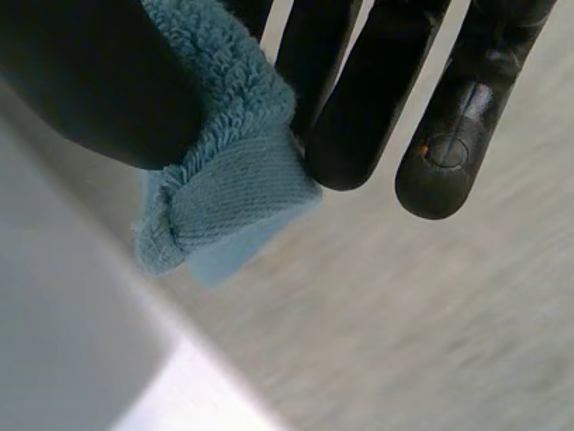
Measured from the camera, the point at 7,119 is 608 mm away.
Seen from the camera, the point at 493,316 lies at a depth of 594 mm.
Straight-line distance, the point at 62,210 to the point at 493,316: 472 mm.
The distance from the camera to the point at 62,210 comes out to 589 mm.
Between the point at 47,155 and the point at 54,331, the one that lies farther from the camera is the point at 47,155.
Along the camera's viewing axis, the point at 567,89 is 551 mm out.
